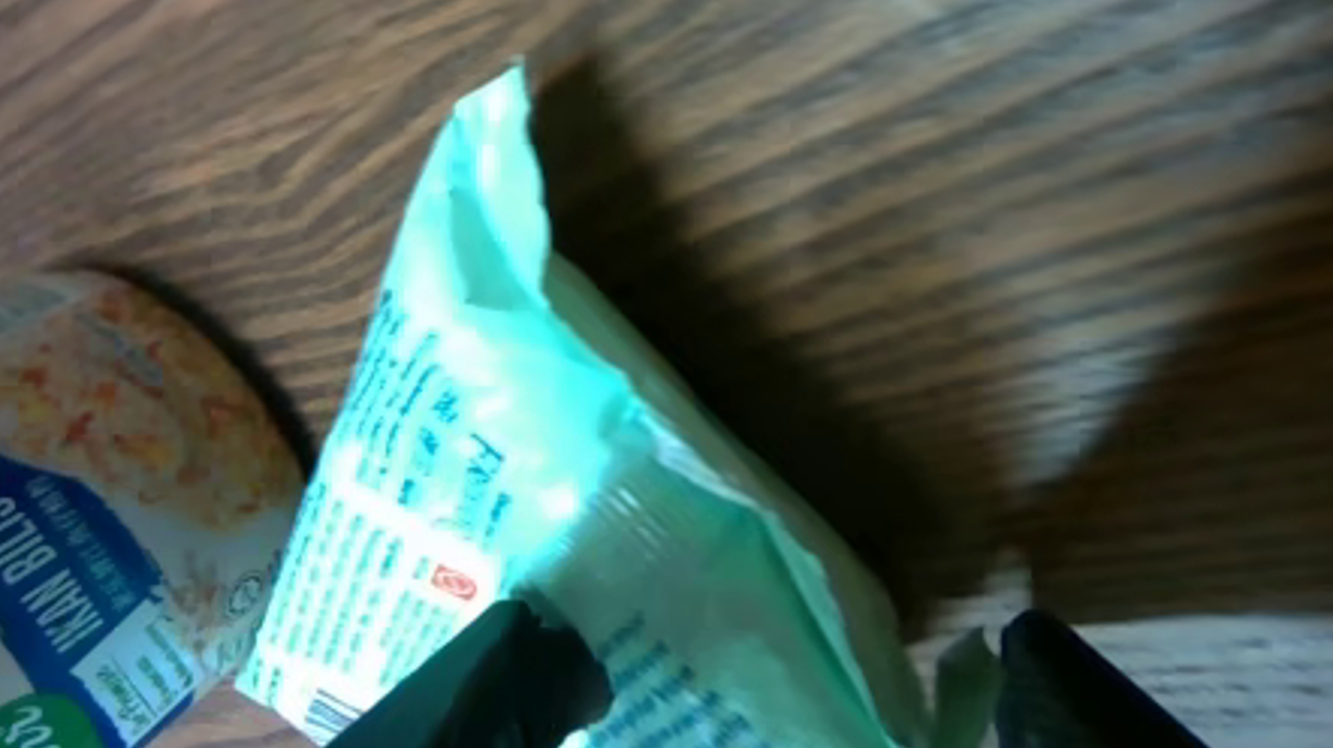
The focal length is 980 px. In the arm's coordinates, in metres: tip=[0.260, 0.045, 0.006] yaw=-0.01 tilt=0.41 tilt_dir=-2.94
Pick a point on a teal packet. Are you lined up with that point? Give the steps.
Teal packet: pixel (532, 472)
Spot straight below the gripper: (779, 656)
Gap right in the picture: about -0.026 m
Gap up in the picture: about 0.015 m
Picture right, in the arm's axes = (cos(yaw), sin(yaw)) = (cos(-0.01), sin(-0.01)) = (1.000, -0.010)
Picture up, in the arm's axes = (-sin(yaw), cos(yaw)) = (0.010, 1.000)
Move = gap right * picture right + gap up * picture up = -0.026 * (1.000, -0.010) + 0.015 * (0.010, 1.000) = (-0.026, 0.015) m
Target = tip + move = (0.260, 0.045) + (-0.026, 0.015) = (0.234, 0.060) m
Length of the move = sqrt((-0.026)^2 + 0.015^2) = 0.030 m
Lined up (within 0.02 m)? 0.030 >= 0.02, so no
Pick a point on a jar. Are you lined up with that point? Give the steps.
Jar: pixel (61, 472)
Spot straight below the gripper: (779, 656)
Gap right in the picture: about -0.090 m
Gap up in the picture: about 0.000 m
Picture right, in the arm's axes = (cos(yaw), sin(yaw)) = (cos(-0.01), sin(-0.01)) = (1.000, -0.010)
Picture up, in the arm's axes = (-sin(yaw), cos(yaw)) = (0.010, 1.000)
Move = gap right * picture right + gap up * picture up = -0.090 * (1.000, -0.010) + 0.000 * (0.010, 1.000) = (-0.090, 0.001) m
Target = tip + move = (0.260, 0.045) + (-0.090, 0.001) = (0.170, 0.046) m
Length of the move = sqrt((-0.090)^2 + 0.001^2) = 0.090 m
Lined up (within 0.02 m)? 0.090 >= 0.02, so no
